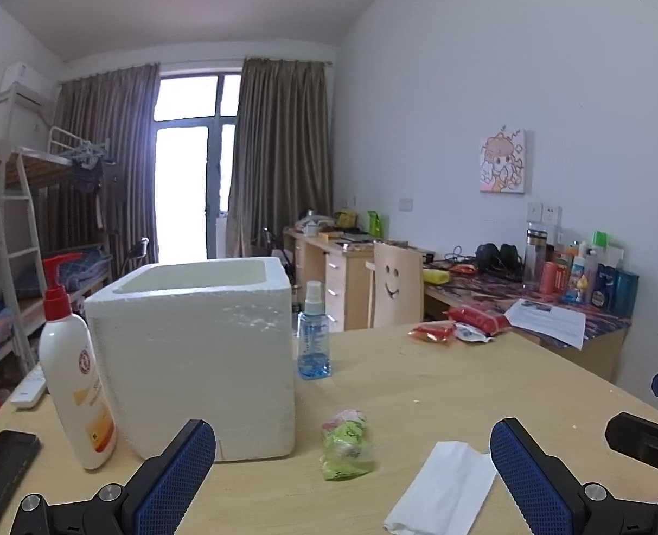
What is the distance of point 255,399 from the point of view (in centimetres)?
25.4

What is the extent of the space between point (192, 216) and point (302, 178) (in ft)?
4.236

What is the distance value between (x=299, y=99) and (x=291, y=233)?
1.661 metres

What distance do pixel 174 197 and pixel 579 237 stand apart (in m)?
3.664

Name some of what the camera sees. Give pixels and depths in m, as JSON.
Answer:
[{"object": "lotion pump bottle", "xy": [73, 375], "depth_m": 0.215}, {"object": "blue spray bottle", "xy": [313, 337], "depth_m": 0.423}, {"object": "folded white tissue", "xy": [442, 494], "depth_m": 0.206}, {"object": "white foam box", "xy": [198, 358], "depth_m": 0.238}, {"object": "small green soft packet", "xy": [347, 445], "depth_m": 0.247}]

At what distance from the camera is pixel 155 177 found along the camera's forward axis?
3306 millimetres

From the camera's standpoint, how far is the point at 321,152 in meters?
3.647

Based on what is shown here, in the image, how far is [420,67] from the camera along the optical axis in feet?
6.346

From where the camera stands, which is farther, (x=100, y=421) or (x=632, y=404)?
(x=632, y=404)

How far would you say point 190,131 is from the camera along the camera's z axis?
3.371 meters

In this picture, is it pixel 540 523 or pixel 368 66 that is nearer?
pixel 540 523

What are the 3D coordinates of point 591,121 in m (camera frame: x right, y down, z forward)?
(0.936, -0.601, 0.868)

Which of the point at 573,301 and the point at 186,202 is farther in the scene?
the point at 186,202

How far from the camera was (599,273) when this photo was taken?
84.6 centimetres

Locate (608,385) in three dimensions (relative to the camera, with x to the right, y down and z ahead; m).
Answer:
(0.448, 0.168, 0.371)

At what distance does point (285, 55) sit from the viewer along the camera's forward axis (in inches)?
133.51

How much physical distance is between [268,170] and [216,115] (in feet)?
3.134

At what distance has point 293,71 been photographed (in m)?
3.423
